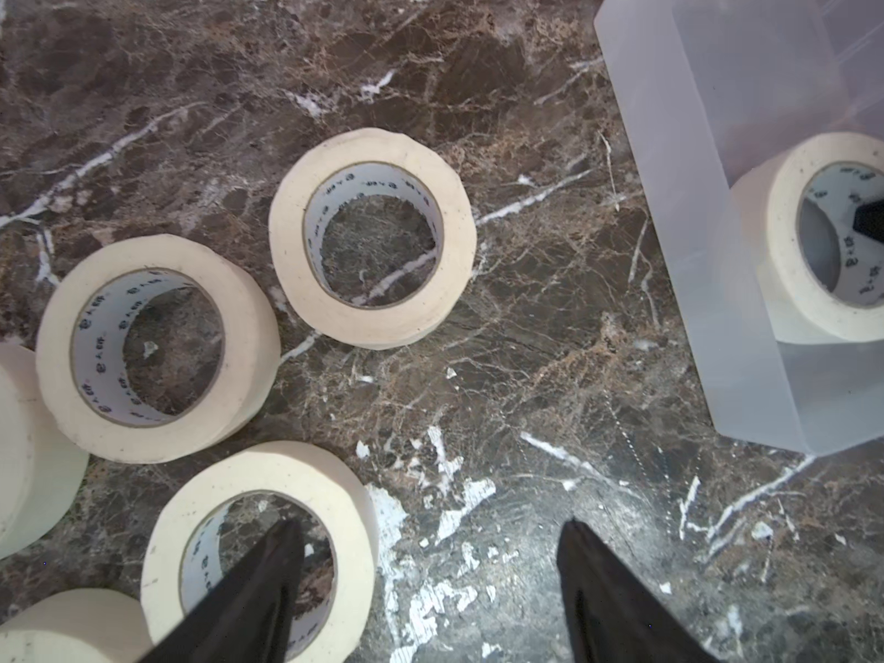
Q: Which way, left or right, should the art tape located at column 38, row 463 be dragged across the image to reach the roll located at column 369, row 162?
A) right B) left
A: A
Q: which way does the art tape move in the image to get to the roll, up or down?
A) up B) down
A: A
Q: Would the fingertips go beyond being level with the art tape if the gripper moved 0.16 meters the way it points?
A) Yes B) No
A: A
Q: Does 0.12 meters of forward motion undershoot the roll, in terms of where the gripper's fingertips end up?
A) No B) Yes
A: B
